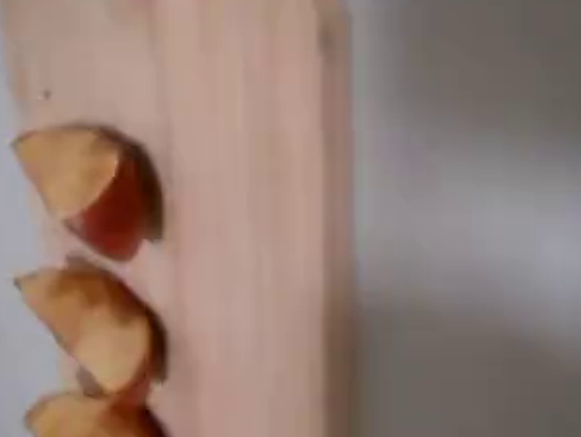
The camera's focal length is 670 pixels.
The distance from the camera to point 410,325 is 14.9 centimeters.
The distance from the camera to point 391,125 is 13.7 centimeters.
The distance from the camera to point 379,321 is 15.5 centimeters.
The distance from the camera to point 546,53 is 11.1 centimeters.
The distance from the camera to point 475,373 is 14.1 centimeters.
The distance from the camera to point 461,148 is 12.7 centimeters.
